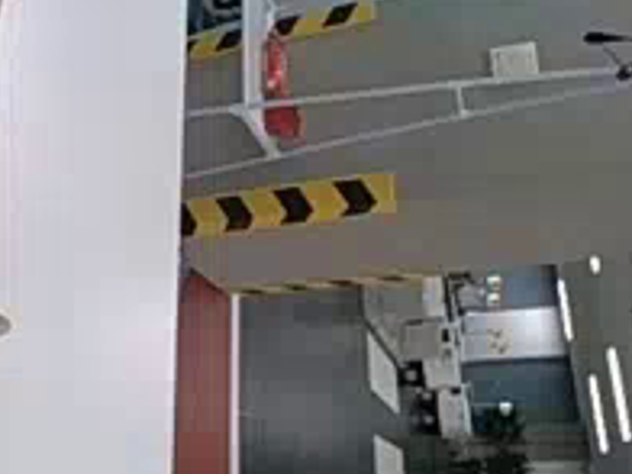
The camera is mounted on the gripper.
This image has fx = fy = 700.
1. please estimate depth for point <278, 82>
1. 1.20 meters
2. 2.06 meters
2.
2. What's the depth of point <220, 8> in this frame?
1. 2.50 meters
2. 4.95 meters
1.
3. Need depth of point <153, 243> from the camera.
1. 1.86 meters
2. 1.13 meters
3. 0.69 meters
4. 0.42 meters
4.
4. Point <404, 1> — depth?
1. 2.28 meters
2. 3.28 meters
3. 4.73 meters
1.
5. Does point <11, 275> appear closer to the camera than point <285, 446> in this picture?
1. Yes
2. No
1.
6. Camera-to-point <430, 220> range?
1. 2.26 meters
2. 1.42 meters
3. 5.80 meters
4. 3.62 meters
1.
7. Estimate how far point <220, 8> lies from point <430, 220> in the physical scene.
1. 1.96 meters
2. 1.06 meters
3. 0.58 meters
2.
